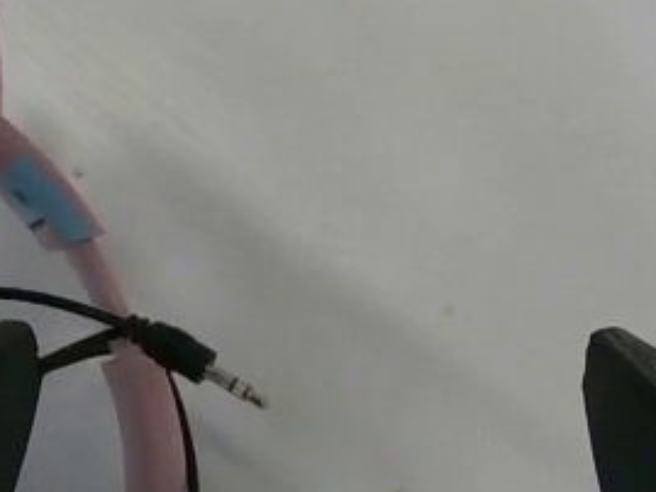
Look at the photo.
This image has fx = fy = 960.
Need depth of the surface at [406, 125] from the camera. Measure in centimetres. 33.4 cm
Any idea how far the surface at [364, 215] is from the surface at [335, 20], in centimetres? 7.0 cm
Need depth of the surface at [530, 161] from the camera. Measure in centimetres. 34.2 cm
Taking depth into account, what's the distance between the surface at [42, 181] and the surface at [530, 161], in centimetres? 19.2 cm
